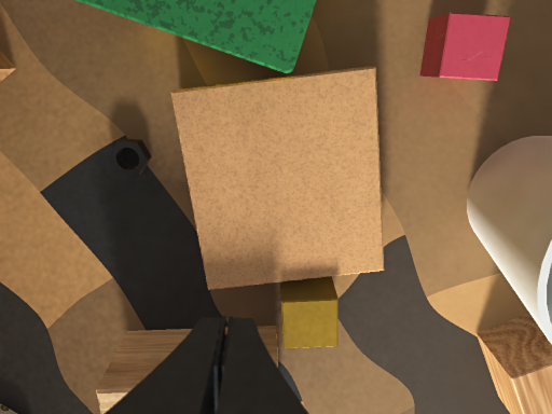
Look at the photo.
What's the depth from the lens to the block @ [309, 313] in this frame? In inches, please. 8.2 inches
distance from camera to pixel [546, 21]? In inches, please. 7.6 inches
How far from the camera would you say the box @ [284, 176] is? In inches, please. 7.6 inches
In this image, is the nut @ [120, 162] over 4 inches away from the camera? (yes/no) yes
